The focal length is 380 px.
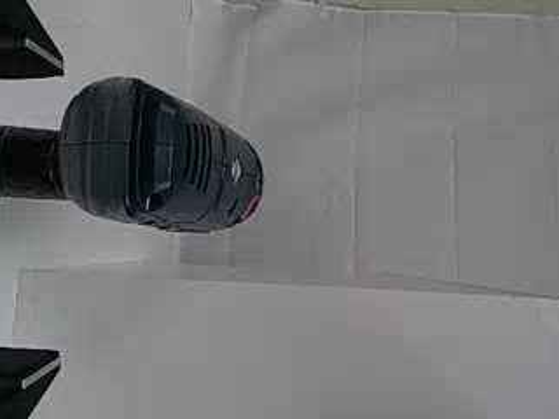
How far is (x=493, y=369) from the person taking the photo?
278 mm

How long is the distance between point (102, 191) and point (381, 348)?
236 mm

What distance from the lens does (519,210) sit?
930 mm

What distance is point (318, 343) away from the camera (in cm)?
27.3

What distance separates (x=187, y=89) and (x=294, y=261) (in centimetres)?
46.7

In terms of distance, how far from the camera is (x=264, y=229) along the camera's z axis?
34.47 inches

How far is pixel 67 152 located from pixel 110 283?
18.9cm

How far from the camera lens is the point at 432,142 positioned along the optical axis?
93.5 cm

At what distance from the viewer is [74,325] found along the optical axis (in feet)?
0.860

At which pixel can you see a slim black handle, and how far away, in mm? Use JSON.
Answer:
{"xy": [30, 163], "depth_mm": 137}

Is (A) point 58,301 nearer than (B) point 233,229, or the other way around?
(A) point 58,301

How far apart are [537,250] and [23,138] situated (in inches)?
41.22

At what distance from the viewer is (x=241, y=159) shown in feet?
0.515

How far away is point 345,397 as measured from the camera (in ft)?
0.883

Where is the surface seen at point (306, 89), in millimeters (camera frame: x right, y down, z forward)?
(63, -291, 927)

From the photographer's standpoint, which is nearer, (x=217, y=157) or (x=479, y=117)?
(x=217, y=157)

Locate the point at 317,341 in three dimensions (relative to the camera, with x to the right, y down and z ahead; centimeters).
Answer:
(2.6, 9.4, 27.3)

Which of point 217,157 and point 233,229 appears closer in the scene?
point 217,157
